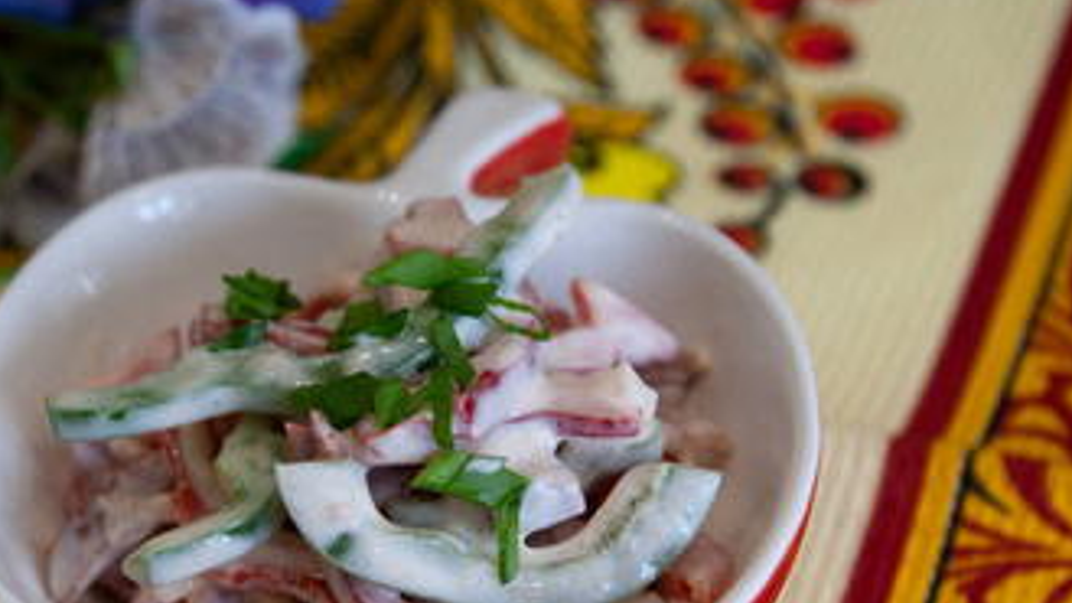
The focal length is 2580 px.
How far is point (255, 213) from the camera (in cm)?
43.7
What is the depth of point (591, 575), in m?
0.357
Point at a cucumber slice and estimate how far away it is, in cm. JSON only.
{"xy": [288, 369], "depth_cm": 37.9}
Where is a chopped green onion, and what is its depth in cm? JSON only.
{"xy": [483, 493], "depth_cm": 36.1}
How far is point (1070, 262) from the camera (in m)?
0.484
